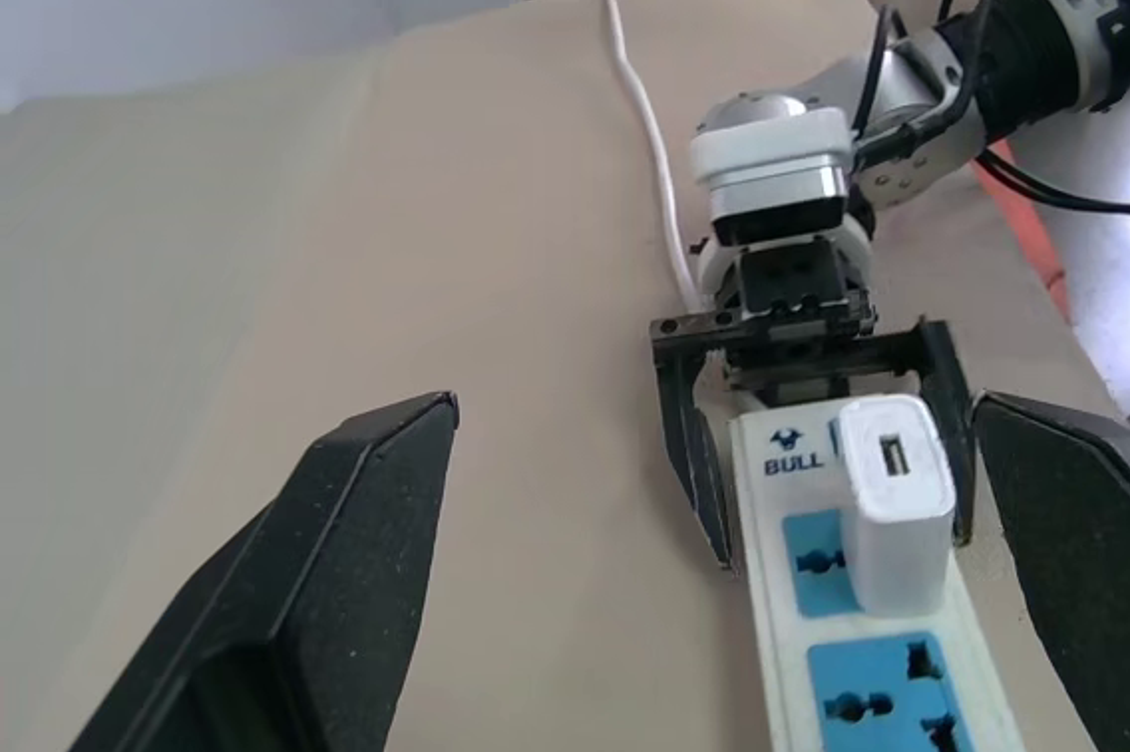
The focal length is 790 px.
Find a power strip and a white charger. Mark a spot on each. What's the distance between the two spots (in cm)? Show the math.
Power strip: at (890, 717), depth: about 18.8 cm
White charger: at (896, 526), depth: about 17.8 cm
Offset across the image: about 4.8 cm
Depth offset = 18.8 - 17.8 = 1.0 cm
Straight-line distance = sqrt(offset across the image^2 + depth offset^2) = sqrt(4.8^2 + 1.0^2) = 4.9 cm
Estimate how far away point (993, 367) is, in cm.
30.6
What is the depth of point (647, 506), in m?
0.286
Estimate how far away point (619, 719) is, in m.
0.232
